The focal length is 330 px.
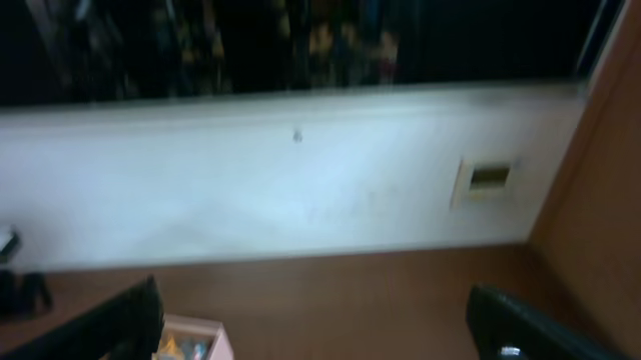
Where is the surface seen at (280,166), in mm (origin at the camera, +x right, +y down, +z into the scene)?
(-75, -25, 666)

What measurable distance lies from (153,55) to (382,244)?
63.3 centimetres

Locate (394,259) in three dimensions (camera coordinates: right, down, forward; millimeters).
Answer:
(187, 198, 795)

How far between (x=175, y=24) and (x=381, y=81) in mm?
372

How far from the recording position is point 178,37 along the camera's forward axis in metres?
0.56

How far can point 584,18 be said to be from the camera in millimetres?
559

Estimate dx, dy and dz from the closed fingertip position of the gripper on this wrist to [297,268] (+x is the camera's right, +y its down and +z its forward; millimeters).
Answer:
(-47, 181, 686)

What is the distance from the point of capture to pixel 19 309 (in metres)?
0.43

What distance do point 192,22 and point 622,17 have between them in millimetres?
729

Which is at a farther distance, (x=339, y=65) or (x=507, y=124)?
(x=507, y=124)

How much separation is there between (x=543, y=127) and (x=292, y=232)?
57.1 cm

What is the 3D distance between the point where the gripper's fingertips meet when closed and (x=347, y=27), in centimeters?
54.9

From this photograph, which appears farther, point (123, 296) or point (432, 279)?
point (432, 279)

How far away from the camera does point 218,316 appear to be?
2.230 feet

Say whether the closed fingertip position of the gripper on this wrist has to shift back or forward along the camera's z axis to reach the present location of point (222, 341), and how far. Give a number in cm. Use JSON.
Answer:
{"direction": "forward", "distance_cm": 45.3}

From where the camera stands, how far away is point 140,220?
73.5cm

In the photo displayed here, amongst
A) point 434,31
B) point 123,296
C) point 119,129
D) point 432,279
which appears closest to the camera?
point 123,296

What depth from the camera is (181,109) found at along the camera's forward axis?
0.61 m

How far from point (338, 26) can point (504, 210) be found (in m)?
0.56

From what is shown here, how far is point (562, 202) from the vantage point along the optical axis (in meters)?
0.71

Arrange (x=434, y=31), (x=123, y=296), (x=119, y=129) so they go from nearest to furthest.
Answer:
(x=123, y=296), (x=434, y=31), (x=119, y=129)

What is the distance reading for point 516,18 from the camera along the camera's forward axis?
0.56m

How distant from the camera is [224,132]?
0.62 meters

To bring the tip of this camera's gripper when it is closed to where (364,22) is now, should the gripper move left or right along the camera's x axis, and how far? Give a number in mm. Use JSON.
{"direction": "right", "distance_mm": 79}

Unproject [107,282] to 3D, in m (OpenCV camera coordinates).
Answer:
(-0.496, 0.246, 0.761)

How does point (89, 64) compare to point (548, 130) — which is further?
point (548, 130)

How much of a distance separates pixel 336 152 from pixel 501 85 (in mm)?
342
